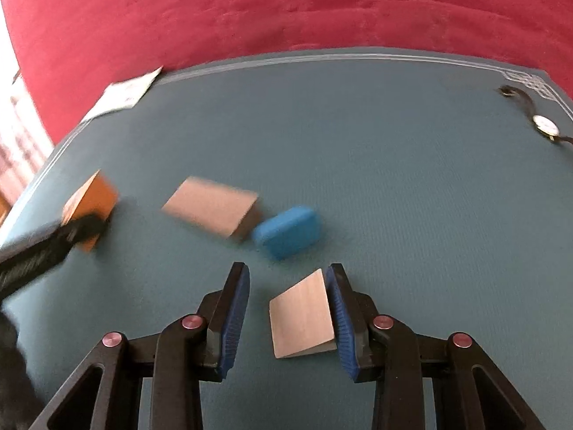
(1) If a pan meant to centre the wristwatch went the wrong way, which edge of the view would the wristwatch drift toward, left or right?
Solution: right
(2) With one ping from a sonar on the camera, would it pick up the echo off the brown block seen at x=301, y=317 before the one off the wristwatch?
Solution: yes
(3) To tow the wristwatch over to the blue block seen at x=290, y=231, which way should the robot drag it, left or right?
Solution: left
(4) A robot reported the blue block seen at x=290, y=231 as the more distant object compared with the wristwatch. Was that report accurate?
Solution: no
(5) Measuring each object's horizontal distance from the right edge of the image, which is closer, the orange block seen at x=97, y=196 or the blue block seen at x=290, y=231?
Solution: the blue block
